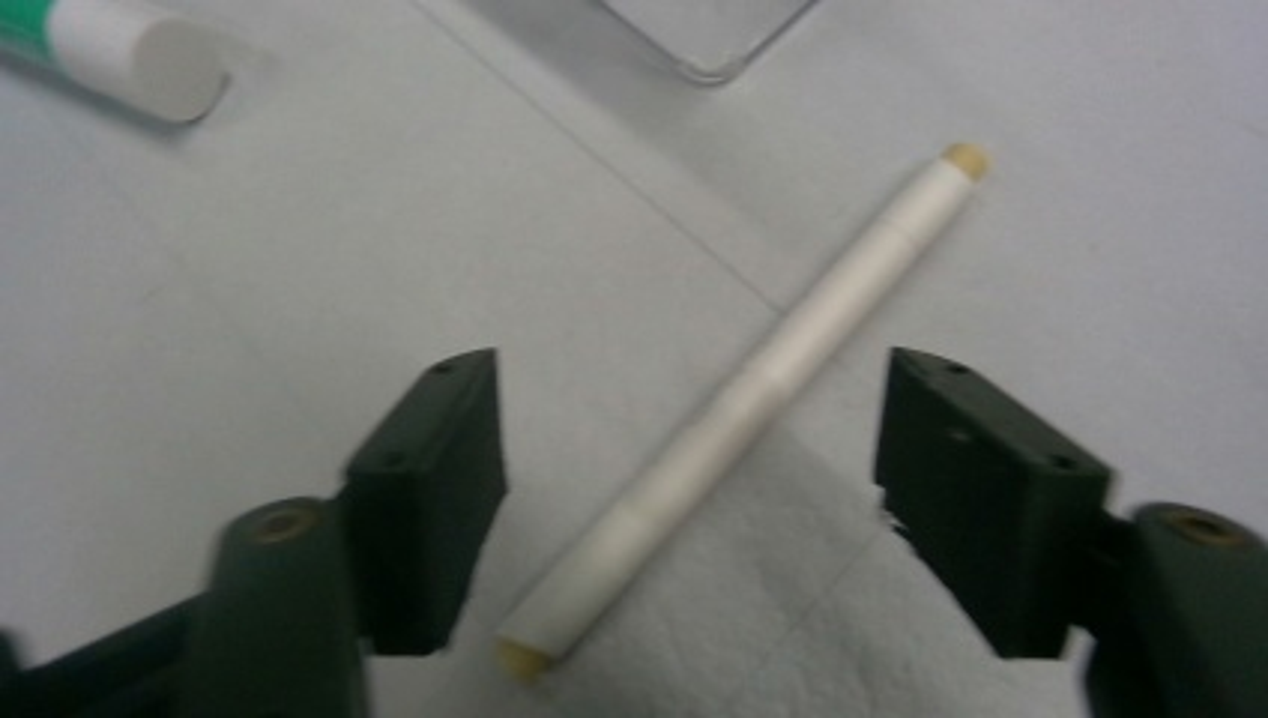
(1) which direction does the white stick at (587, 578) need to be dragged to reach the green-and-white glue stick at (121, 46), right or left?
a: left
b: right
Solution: a
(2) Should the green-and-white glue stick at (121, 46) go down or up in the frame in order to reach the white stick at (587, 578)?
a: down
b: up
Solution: a
